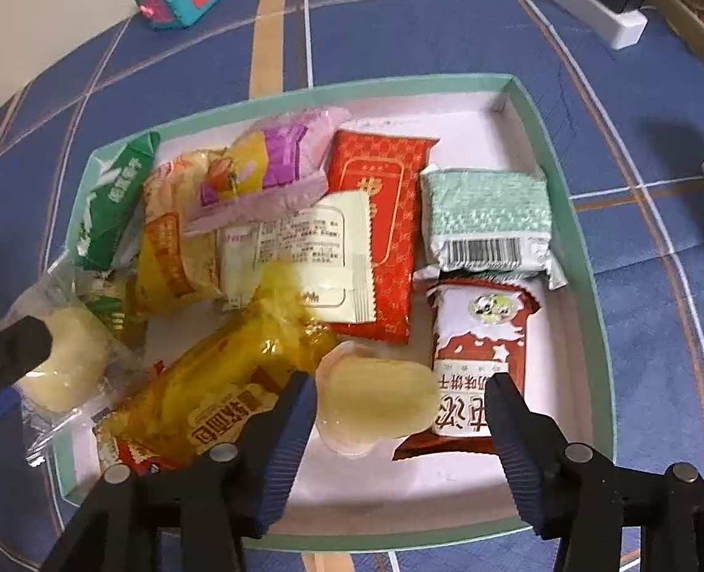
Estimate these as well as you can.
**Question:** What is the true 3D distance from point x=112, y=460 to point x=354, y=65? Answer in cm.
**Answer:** ~27.4 cm

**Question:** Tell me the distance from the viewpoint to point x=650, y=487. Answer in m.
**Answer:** Close to 0.056 m.

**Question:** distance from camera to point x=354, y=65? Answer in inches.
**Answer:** Estimated at 9.3 in.

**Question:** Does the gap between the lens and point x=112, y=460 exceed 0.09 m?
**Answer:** Yes.

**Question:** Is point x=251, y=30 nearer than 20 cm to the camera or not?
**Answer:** No.

